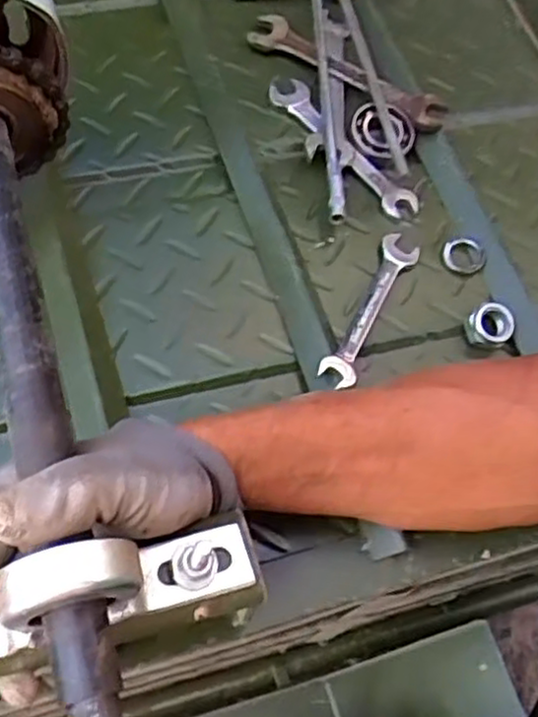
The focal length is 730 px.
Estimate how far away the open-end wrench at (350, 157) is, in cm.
55.5
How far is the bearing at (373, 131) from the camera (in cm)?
56.4
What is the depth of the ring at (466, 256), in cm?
52.3
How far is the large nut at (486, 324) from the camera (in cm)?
49.6
